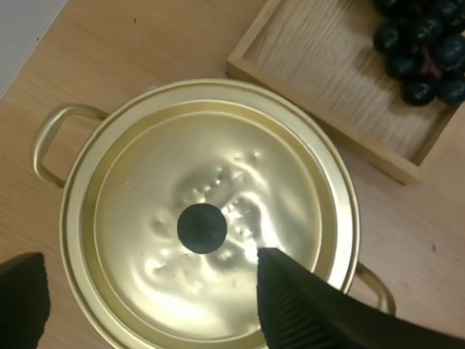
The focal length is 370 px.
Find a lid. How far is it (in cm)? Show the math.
Location: (203, 173)
Edge pixels: (100, 332), (310, 120)
Size in pixels = √((310 − 100)² + (332 − 120)²) = 298 px
Actual size ≈ 17.0 cm
Depth = focal length × actual size ÷ size in pixels = 370 × 17.0 ÷ 298 = 21.1 cm
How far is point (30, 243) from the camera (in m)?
0.291
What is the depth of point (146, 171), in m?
0.217
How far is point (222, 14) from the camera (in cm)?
29.4
